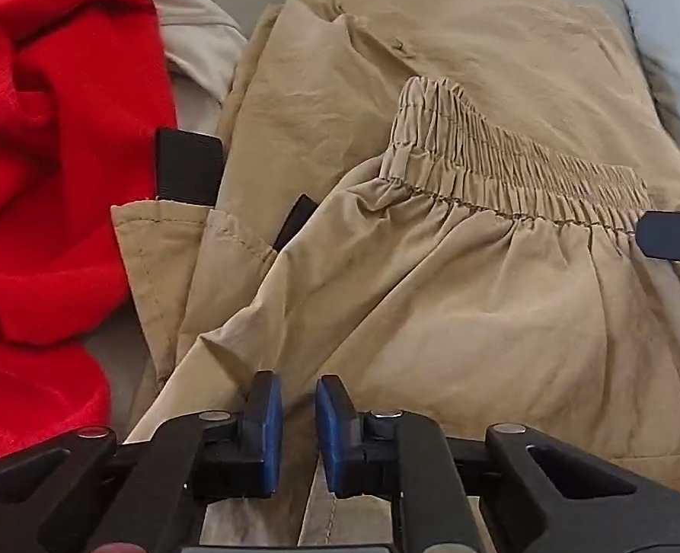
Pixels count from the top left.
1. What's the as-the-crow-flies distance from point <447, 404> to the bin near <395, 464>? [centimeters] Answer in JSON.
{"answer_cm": null}
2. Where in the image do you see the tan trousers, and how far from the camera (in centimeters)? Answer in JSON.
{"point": [435, 209], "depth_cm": 17.9}
